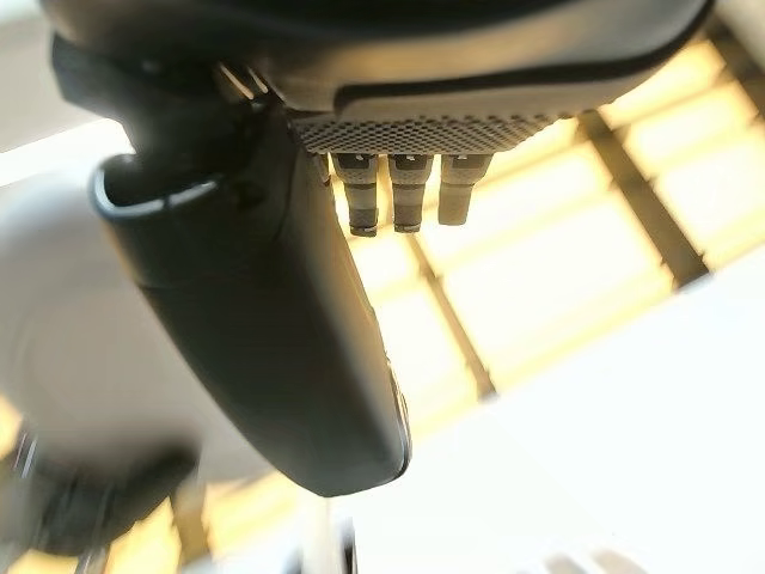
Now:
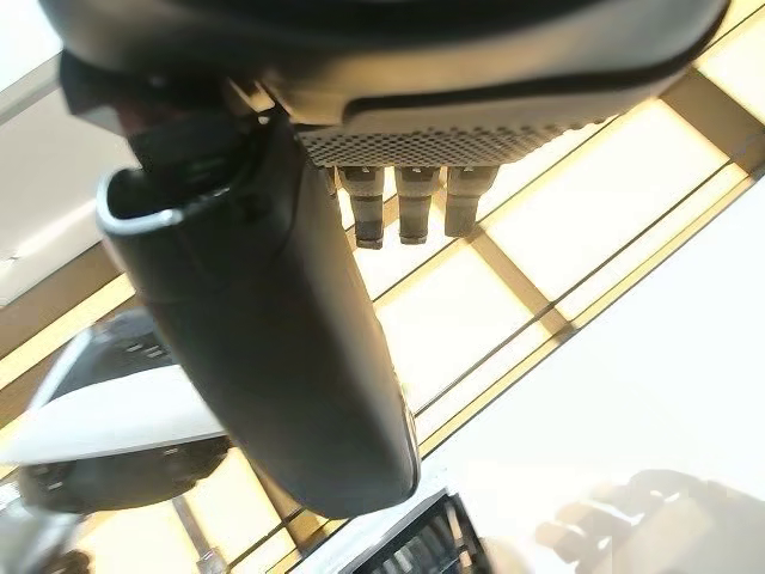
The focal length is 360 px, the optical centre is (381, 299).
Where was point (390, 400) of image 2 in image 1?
on the gripper
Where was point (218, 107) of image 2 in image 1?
on the gripper
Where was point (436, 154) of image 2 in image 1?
on the gripper
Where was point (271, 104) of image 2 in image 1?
on the gripper
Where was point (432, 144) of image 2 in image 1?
on the gripper
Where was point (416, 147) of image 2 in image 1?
on the gripper
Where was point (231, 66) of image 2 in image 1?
on the gripper
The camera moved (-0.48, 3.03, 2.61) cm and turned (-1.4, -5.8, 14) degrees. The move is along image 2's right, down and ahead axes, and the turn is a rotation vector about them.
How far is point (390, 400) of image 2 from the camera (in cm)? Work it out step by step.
Match in image 1: it moves with the camera, so can't triangulate
Depth ≈ 8.3 cm
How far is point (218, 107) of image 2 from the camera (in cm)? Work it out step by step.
Match in image 1: it moves with the camera, so can't triangulate
Depth ≈ 4.4 cm
